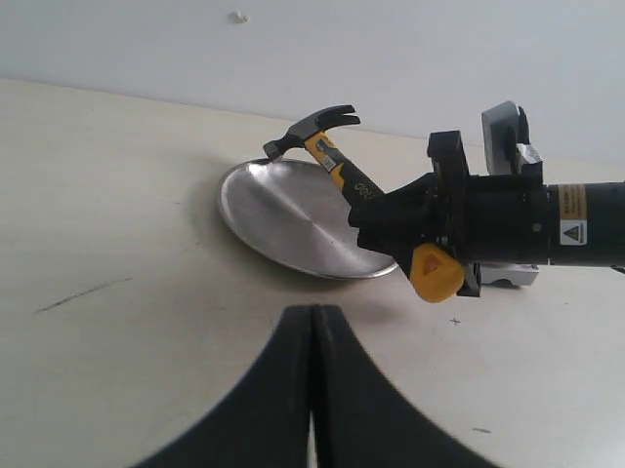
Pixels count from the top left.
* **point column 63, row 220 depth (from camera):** 403 millimeters
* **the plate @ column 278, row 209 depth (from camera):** 505 millimeters
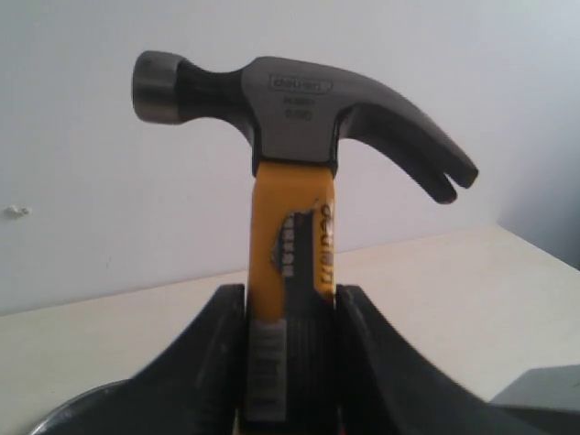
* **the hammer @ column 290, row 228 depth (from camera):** 108 millimeters
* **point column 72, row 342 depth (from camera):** 495 millimeters
